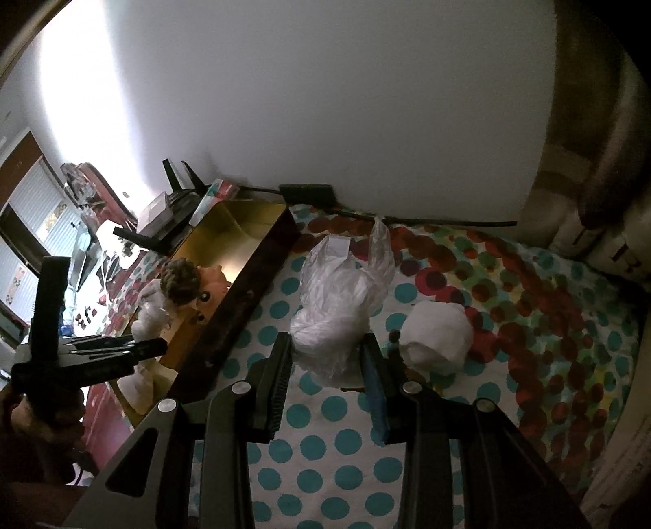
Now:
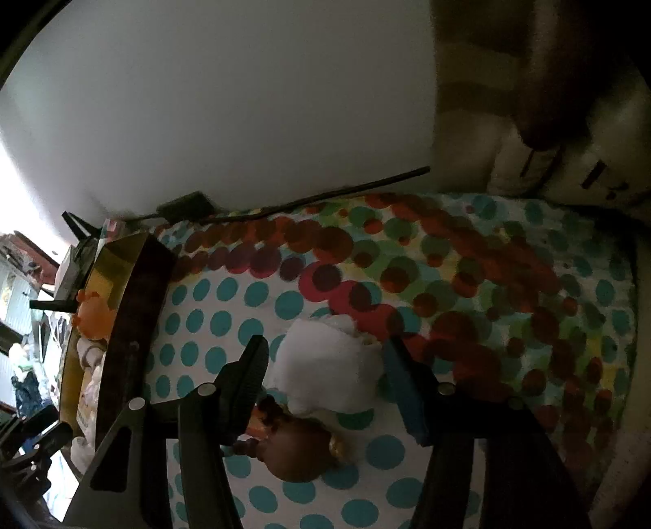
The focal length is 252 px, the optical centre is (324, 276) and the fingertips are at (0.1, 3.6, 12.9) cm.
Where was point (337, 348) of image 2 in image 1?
[457, 321]
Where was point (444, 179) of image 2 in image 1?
[522, 233]
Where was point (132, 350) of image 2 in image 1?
[246, 298]
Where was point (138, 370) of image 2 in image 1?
[243, 316]
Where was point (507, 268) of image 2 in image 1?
[552, 305]
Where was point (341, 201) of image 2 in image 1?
[450, 229]
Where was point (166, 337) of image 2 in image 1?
[281, 295]
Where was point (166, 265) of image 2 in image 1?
[290, 237]
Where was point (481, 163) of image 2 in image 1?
[549, 228]
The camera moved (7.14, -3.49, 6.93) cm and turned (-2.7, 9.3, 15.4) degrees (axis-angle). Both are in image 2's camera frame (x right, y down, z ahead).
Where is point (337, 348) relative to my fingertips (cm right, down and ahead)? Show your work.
In image 1: (457, 321)
Lens distortion: too large to triangulate
Depth by eye ≈ 12.2 cm
Right of the camera = (x - centre x) · depth / focal length = (337 - 324) · 12.2 / 252 = 0.6 cm
Down from the camera = (y - centre y) · depth / focal length = (348 - 276) · 12.2 / 252 = 3.5 cm
From the fingertips = (right, down, depth) - fingertips = (0.6, 3.5, 12.2) - (0.1, 3.6, 12.9) = (0.5, -0.1, -0.7) cm
Between the fingers? yes
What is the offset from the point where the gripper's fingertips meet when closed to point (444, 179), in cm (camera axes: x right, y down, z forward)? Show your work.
In image 1: (522, 233)
Lens distortion: too large to triangulate
Depth by eye ≈ 18.6 cm
Right of the camera ≈ 10.3 cm
Down from the camera ≈ -8.3 cm
From the fingertips = (right, down, depth) - fingertips = (10.3, -8.3, 18.6) - (0.1, 3.6, 12.9) = (10.2, -11.9, 5.7) cm
Between the fingers? no
